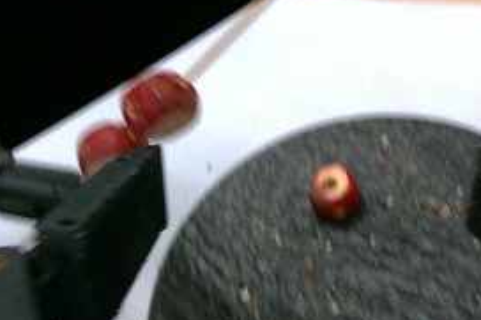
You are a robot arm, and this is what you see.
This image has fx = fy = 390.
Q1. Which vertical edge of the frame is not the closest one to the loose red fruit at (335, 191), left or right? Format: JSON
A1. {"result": "left"}

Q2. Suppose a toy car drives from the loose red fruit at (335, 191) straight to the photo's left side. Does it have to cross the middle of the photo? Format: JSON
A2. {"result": "yes"}

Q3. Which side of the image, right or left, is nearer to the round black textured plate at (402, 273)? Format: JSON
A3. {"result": "right"}

